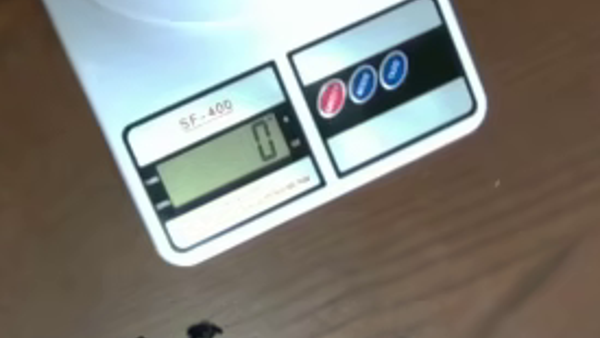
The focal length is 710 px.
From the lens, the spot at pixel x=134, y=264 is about 291 millimeters away.
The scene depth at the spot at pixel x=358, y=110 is 298 millimeters.
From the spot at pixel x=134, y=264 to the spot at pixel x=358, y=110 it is 113 millimeters.
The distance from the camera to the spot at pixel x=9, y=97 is 279 millimeters.
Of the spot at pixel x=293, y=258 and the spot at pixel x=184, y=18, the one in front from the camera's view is the spot at pixel x=184, y=18.
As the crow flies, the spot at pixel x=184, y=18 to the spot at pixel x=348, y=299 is 138 millimeters.
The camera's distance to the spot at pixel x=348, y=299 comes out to 313 millimeters.
